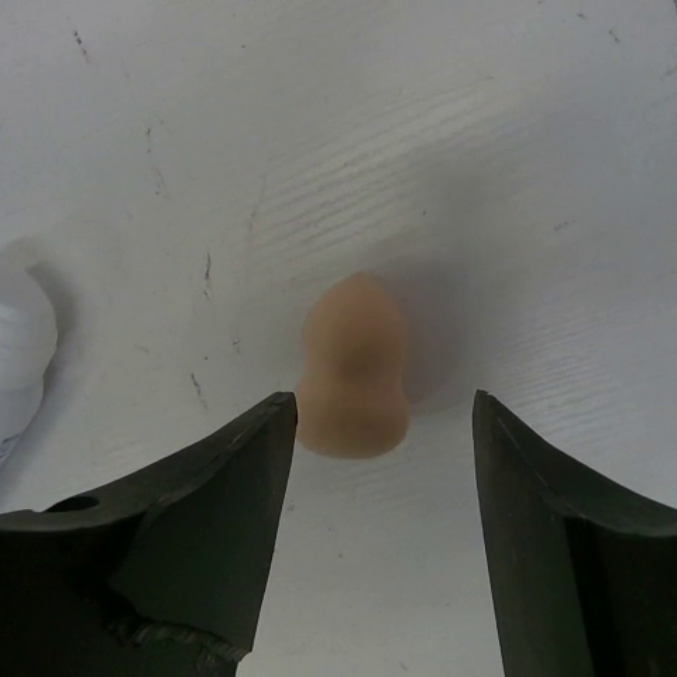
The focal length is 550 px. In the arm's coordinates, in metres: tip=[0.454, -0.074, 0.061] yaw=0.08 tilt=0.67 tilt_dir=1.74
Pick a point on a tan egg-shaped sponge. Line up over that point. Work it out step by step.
Tan egg-shaped sponge: pixel (351, 401)
Spot straight below the gripper: (389, 391)
Offset right in the image: about -0.010 m
Offset up in the image: about -0.003 m
Image right, in the arm's axes = (cos(yaw), sin(yaw)) = (cos(0.08), sin(0.08)) = (0.997, 0.080)
Image up, in the arm's axes = (-sin(yaw), cos(yaw)) = (-0.080, 0.997)
Move = offset right * image right + offset up * image up = -0.010 * (0.997, 0.080) + (-0.003) * (-0.080, 0.997) = (-0.010, -0.004) m
Goal = tip + move = (0.454, -0.074) + (-0.010, -0.004) = (0.444, -0.078) m
Length of the move = sqrt((-0.010)^2 + (-0.004)^2) = 0.011 m
Lined up before the move (within 0.02 m)? 0.011 < 0.02, so yes
